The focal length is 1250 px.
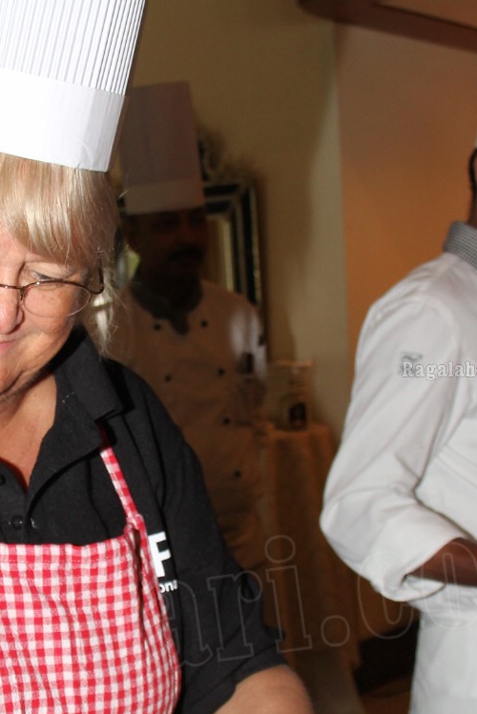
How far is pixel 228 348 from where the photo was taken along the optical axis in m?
4.03

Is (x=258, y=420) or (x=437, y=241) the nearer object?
(x=258, y=420)

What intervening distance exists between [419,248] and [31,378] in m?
3.84

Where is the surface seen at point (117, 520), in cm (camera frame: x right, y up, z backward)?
(-13, -18, -134)

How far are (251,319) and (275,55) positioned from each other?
979 millimetres

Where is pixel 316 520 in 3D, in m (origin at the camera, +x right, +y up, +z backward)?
(0.27, -0.57, -4.35)

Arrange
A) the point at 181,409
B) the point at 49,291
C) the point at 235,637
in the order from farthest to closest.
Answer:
1. the point at 181,409
2. the point at 235,637
3. the point at 49,291

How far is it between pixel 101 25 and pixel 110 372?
0.40 metres

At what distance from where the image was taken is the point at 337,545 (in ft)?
7.02

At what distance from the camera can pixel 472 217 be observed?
2562mm

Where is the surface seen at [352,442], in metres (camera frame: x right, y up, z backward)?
(0.20, -0.15, -2.17)

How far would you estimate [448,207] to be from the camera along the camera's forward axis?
5.23m

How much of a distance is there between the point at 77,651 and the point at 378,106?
3.77 m

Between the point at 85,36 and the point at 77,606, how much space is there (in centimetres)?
56

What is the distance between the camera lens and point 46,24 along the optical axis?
1194mm

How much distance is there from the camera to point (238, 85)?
4591mm

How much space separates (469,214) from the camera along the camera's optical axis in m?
2.54

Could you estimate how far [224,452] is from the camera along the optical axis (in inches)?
152

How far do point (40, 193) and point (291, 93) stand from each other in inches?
137

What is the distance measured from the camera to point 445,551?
198cm

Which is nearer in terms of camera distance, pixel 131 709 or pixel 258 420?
pixel 131 709

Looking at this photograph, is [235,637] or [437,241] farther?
[437,241]

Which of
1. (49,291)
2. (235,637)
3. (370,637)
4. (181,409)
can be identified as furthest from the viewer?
(370,637)
